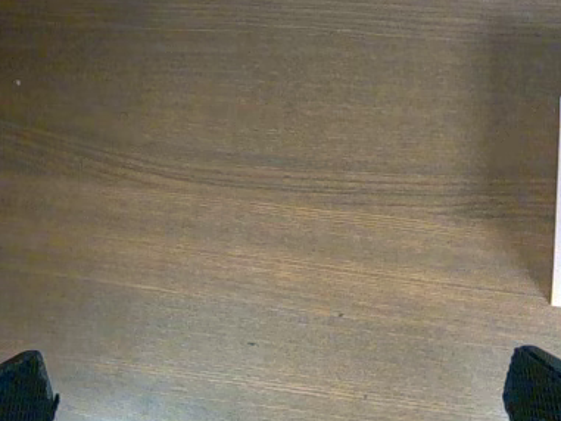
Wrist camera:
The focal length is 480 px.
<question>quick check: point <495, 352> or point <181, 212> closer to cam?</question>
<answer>point <495, 352></answer>
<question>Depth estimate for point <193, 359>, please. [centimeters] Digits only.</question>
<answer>44.7</answer>
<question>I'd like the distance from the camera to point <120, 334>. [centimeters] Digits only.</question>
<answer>46.2</answer>
